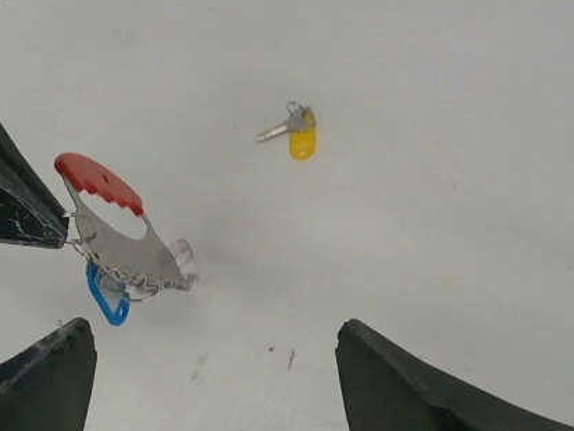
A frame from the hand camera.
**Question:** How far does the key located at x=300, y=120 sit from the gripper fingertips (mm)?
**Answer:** 352 millimeters

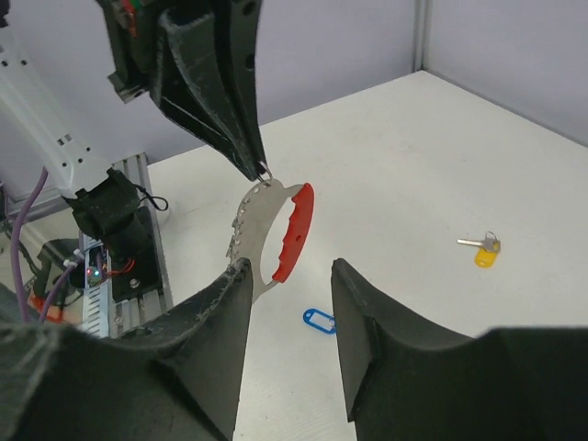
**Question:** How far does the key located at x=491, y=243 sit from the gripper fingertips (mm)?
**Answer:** 418 millimeters

